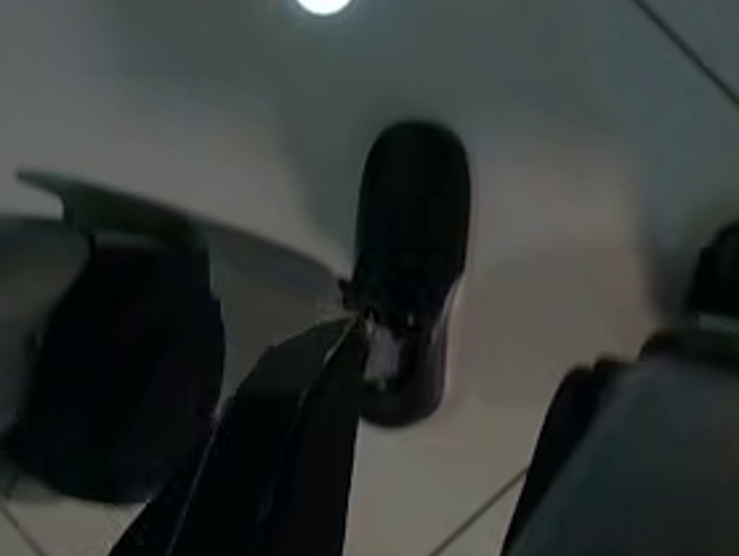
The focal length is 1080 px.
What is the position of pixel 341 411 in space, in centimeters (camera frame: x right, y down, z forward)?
(-0.2, 1.2, 10.5)

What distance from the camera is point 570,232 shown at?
0.63m

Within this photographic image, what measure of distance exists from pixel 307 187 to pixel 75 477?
37.0cm

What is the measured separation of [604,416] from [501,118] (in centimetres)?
40.0

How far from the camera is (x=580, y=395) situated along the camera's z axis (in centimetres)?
28.8

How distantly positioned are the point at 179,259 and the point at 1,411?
77mm

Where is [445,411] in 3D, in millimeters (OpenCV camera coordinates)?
(48, 81, 676)

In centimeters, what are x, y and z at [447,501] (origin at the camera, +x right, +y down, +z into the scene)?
(5.0, 13.8, 68.1)

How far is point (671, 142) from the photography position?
602 mm

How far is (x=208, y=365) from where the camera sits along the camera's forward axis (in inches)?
14.77

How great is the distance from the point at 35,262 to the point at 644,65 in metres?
0.39

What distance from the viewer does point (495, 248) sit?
0.65 m

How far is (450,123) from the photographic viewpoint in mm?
643

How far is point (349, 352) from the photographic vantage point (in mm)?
110

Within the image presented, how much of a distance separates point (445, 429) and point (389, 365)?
73 mm

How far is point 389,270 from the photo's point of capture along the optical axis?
2.045 feet

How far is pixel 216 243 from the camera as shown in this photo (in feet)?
1.30
